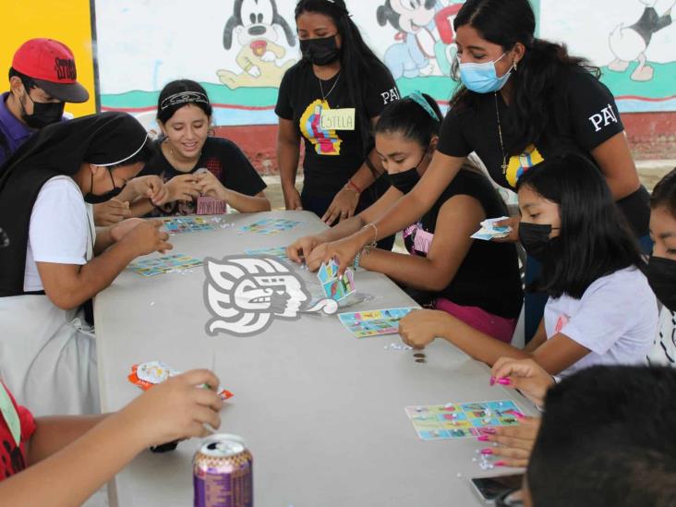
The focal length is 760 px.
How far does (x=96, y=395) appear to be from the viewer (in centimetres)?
215

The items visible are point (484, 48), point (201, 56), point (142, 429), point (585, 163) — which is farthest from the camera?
point (201, 56)

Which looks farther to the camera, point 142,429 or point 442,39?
point 442,39

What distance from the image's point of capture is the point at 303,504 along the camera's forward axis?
1.08 m

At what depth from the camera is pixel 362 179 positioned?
130 inches

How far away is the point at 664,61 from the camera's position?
9.13 meters

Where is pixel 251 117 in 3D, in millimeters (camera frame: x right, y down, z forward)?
(-915, -1438, 8008)

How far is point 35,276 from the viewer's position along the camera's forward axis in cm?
216

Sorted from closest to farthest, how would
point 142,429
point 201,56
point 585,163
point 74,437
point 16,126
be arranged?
1. point 142,429
2. point 74,437
3. point 585,163
4. point 16,126
5. point 201,56

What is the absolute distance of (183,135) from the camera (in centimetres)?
311

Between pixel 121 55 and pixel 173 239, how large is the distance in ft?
17.0

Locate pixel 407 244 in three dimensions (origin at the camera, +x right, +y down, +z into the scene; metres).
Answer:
(0.26, -0.03, 2.86)

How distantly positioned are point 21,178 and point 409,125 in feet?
4.08

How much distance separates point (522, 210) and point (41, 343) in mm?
1344

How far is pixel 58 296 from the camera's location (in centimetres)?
208

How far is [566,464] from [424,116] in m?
2.10

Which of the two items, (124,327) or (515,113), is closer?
(124,327)

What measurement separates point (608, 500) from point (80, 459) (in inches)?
27.8

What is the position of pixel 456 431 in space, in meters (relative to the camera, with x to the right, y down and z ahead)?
(0.20, 0.30, 1.29)

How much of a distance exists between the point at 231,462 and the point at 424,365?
78cm

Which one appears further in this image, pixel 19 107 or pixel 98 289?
pixel 19 107

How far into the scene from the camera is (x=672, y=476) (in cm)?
57

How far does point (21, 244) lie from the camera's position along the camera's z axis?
208cm
